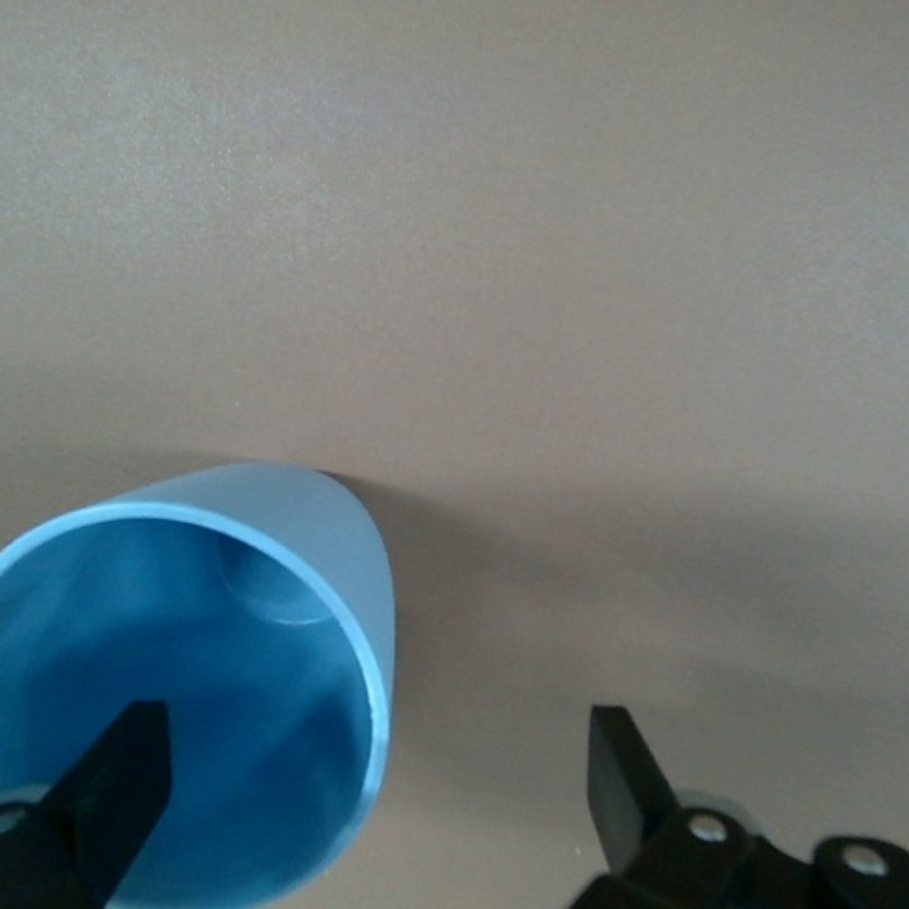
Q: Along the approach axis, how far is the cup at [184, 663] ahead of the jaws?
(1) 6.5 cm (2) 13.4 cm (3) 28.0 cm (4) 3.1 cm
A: 4
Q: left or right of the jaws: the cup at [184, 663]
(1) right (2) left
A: 2
